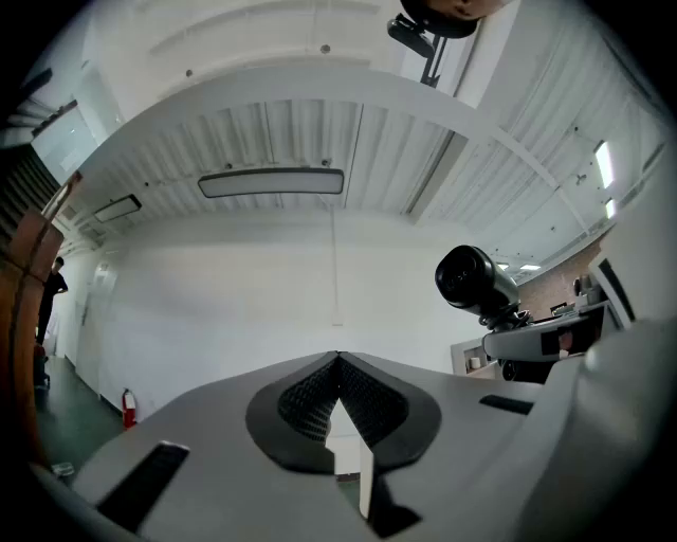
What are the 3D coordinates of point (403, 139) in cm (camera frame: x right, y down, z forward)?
(55.2, -112.1, 107.1)

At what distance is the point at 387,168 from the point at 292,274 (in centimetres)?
134.2

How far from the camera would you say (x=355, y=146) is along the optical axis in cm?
114.3

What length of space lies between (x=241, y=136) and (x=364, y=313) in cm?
177.9

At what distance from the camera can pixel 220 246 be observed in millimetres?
1410

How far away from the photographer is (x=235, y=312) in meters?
1.15

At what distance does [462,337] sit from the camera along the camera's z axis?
124.1 cm

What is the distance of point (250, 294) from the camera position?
4.053 ft

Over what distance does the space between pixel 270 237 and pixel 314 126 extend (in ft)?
3.50

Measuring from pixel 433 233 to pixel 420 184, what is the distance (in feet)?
2.03

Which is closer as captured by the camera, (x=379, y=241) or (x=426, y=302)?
(x=426, y=302)

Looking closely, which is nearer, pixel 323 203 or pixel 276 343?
pixel 276 343

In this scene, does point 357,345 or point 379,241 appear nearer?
point 357,345

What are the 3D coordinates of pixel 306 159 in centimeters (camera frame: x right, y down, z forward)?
(-28.3, -98.6, 122.4)

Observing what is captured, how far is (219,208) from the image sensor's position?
1.58 metres

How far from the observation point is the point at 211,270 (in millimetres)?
1286

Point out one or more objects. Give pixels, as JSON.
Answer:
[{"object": "hair dryer", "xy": [476, 279]}]

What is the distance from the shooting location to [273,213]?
1.66 meters
